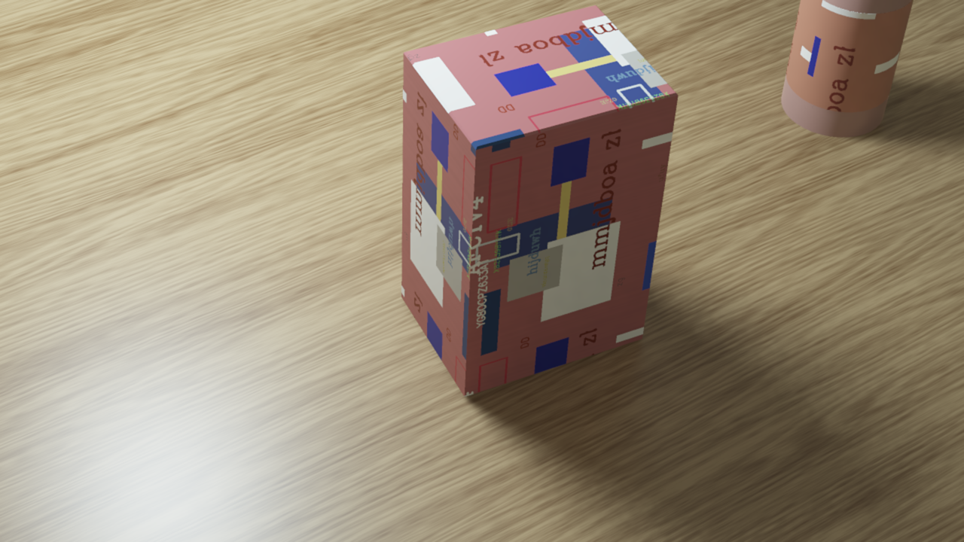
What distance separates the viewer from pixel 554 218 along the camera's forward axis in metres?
0.609

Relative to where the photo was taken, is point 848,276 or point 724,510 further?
point 848,276

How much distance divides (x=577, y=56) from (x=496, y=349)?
0.118 metres

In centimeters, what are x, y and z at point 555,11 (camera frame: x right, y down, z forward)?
(3.8, -13.4, 85.4)

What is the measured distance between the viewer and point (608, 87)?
596 millimetres

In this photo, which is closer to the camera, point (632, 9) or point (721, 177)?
point (721, 177)

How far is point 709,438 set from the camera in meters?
0.643

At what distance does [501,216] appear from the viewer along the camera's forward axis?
596mm

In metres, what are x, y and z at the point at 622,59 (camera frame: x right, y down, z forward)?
(0.052, -0.078, 0.609)

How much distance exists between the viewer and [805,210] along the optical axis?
74.6 centimetres

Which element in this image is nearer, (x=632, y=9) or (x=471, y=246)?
(x=471, y=246)

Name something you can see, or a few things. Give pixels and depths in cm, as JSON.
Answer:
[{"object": "box", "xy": [531, 194], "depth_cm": 59.5}]

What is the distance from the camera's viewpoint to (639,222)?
0.632m

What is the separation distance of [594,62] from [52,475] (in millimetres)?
253

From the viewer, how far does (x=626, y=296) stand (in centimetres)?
65.8

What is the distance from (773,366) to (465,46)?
0.185 metres

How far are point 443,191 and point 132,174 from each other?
19.8 cm

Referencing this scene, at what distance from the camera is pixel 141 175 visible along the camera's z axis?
74.6 cm
